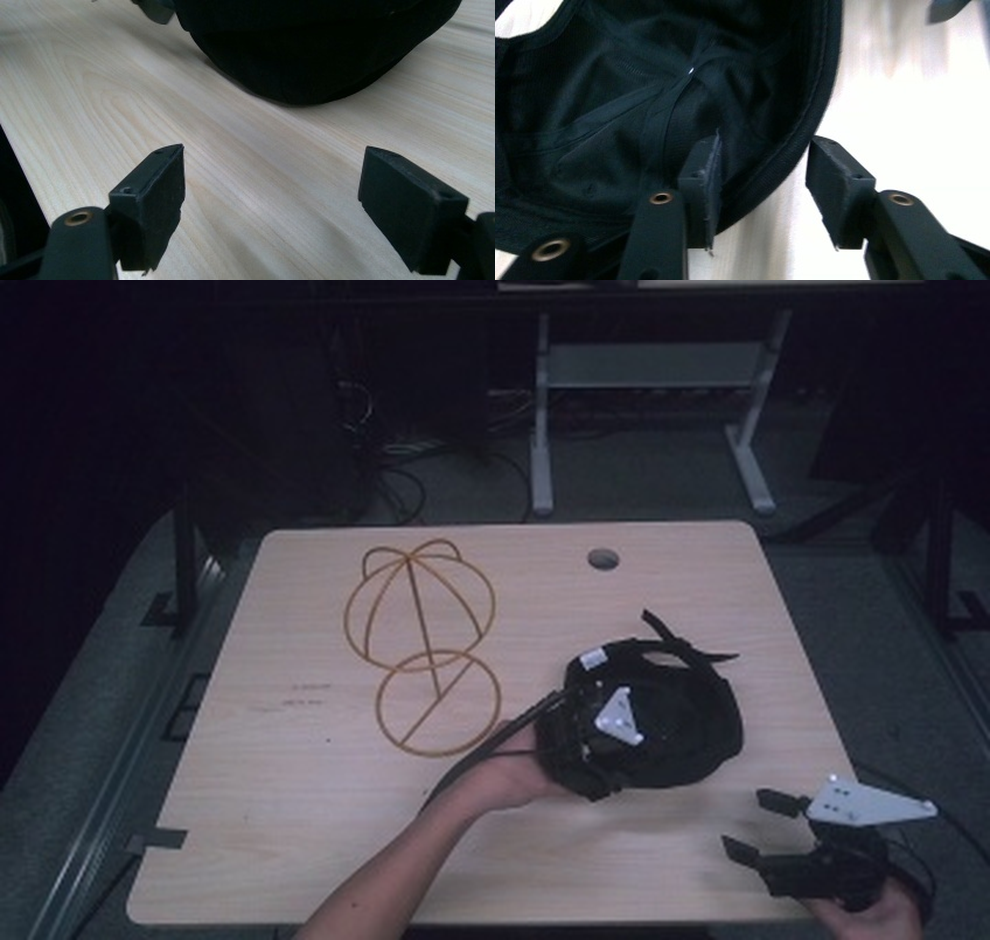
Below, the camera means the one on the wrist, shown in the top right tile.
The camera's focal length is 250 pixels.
If I'm looking through this camera, how far away is the black cap located at (629, 98)? (Unit: meters) Roughly is fine.
0.17 metres
depth of the spot at pixel (671, 128)
(Unit: meters) Roughly is fine.
0.16 metres
Please tell me whether the spot at pixel (748, 221) or the spot at pixel (968, 13) is farther from the camera.
the spot at pixel (968, 13)
How far is the spot at pixel (915, 63) from where the picture was taken? (Unit: meters) Roughly is fine.
0.17 metres
The spot at pixel (551, 158) is how far from the camera? (Unit: meters) Roughly is fine.
0.16 metres
I want to know how far the spot at pixel (945, 69) is from the camera. (Unit: meters) Roughly is fine.
0.17 metres
From where this photo was taken, how far away is the spot at pixel (659, 60)? (Unit: meters) Roughly is fine.
0.18 metres
